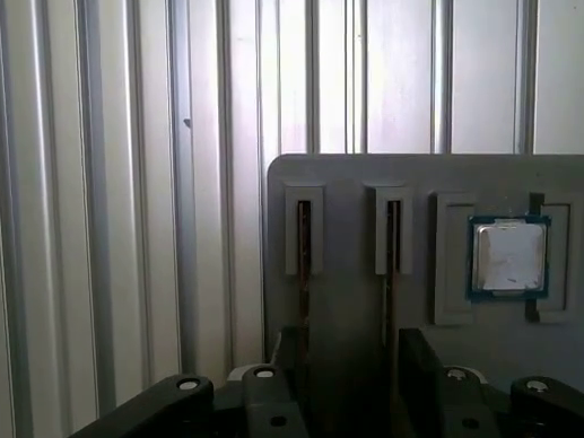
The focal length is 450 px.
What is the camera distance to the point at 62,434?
218 millimetres

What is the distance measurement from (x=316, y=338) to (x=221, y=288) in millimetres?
50

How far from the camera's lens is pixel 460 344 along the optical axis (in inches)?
7.94

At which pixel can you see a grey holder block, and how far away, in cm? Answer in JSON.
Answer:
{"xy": [351, 185], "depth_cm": 19.5}

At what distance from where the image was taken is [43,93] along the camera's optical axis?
0.20 m

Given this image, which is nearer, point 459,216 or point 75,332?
point 459,216

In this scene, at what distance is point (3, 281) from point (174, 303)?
7.9 cm

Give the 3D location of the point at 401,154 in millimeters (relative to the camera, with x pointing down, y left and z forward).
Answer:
(-29, -49, 197)

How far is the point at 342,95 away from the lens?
0.662ft

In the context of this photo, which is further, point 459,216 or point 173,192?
point 173,192

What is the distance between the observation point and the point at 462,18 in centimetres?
19.7

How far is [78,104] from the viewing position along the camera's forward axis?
205 millimetres

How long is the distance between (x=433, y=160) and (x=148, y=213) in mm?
131

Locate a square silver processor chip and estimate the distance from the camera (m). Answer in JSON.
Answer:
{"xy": [510, 256], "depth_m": 0.186}

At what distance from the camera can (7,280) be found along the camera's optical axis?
0.21m

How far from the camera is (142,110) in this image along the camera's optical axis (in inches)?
8.07

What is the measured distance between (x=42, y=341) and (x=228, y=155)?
0.12m

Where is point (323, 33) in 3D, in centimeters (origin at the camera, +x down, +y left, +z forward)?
(-8.4, -1.4, 20.0)
